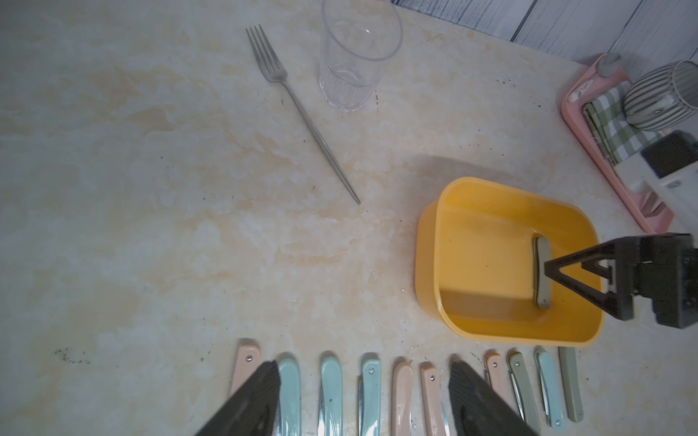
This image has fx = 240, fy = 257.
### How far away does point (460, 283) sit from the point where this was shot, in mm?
It's 317 mm away.

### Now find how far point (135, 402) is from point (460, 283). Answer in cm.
About 35.5 cm, straight-line.

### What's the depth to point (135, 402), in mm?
The camera is 215 mm from point (135, 402).

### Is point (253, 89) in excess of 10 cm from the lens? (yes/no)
Yes

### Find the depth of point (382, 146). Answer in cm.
32.7 cm or so.

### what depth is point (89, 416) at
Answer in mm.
Somewhere near 206 mm.

